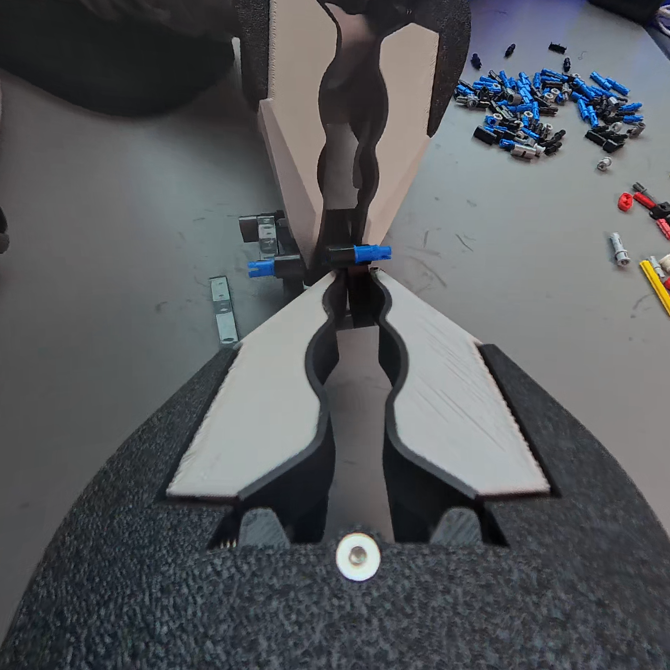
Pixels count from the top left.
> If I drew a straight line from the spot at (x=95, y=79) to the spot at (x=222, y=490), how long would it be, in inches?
About 11.1in.
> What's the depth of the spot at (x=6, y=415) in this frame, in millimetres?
Somewhere near 166mm.
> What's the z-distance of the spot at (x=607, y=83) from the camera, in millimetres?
Maybe 314mm.
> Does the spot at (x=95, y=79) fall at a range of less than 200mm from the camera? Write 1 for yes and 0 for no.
0
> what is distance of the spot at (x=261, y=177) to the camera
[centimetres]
I'd say 23.4cm.
